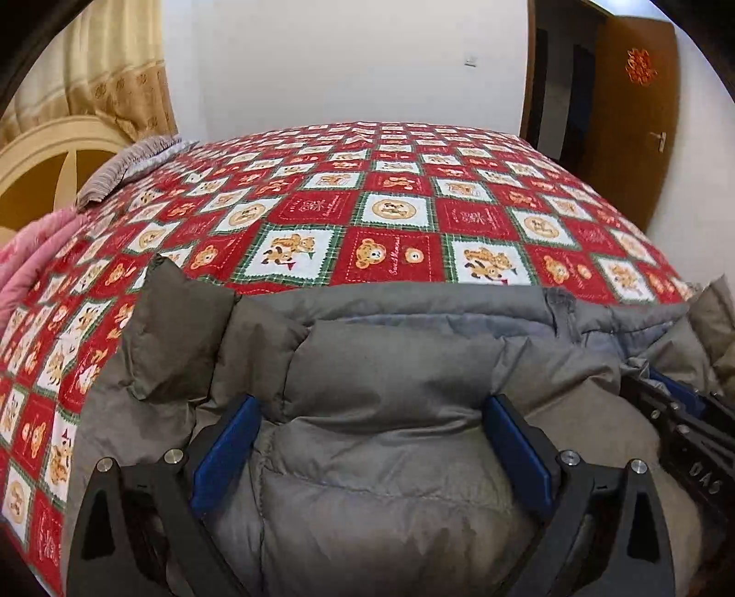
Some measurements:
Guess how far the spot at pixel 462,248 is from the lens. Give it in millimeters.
252 mm.
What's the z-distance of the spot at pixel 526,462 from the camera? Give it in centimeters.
7.2 cm.
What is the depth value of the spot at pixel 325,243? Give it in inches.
10.0 in.
